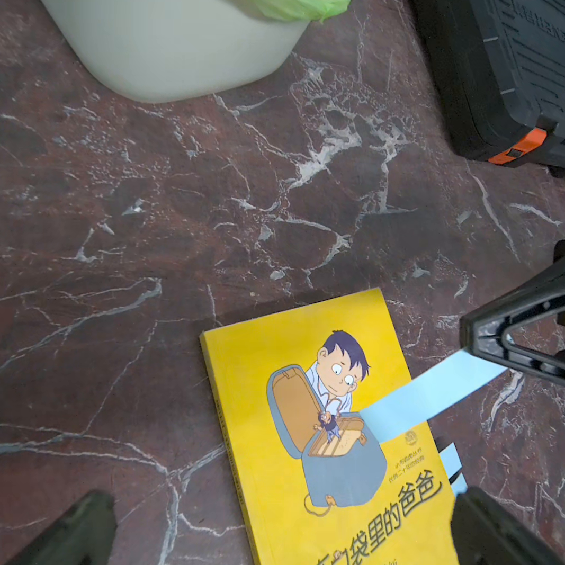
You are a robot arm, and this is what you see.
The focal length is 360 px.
From the jaws, the pale blue paper sticky note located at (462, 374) is off to the right as seen in the photo.
Which way the yellow cover located at (345, 502) moves to reach the pale blue paper sticky note, left or right in the image: right.
Considering only the image's vertical axis, the way the pale blue paper sticky note lies from the yellow cover located at (345, 502) is up.
